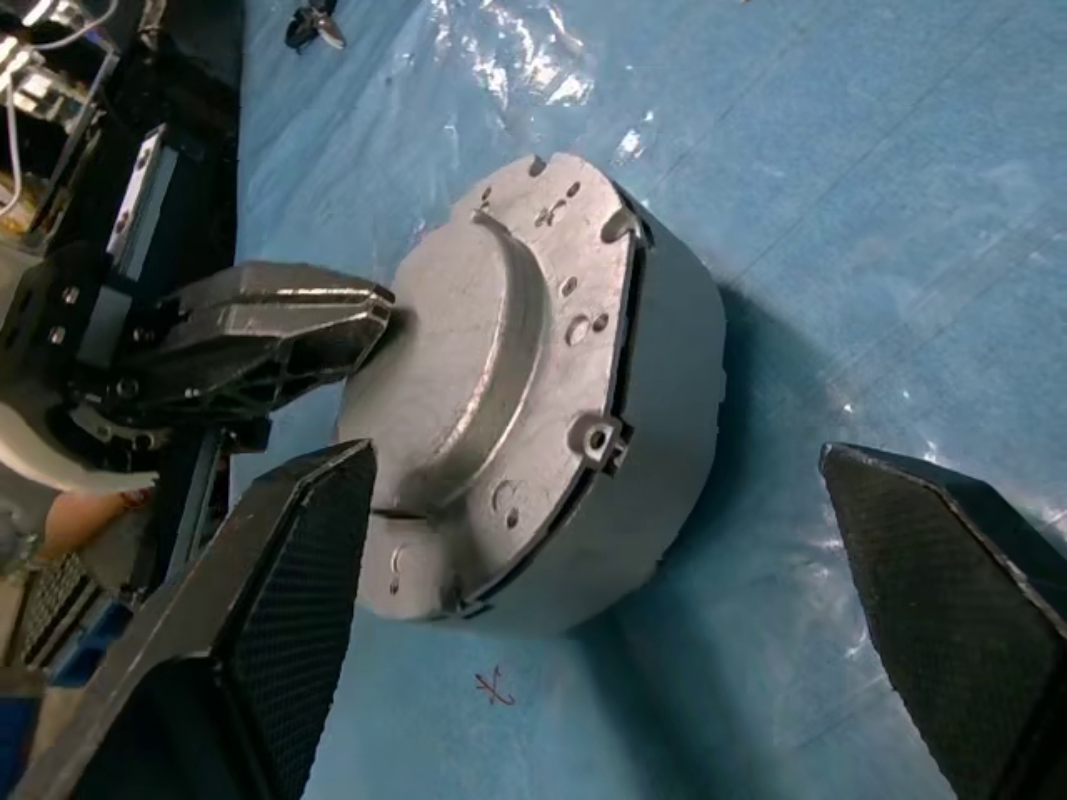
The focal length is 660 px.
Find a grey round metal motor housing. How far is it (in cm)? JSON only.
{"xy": [536, 400], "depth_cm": 10.3}
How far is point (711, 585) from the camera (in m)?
0.111
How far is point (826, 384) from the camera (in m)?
0.110
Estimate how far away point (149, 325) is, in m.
0.146
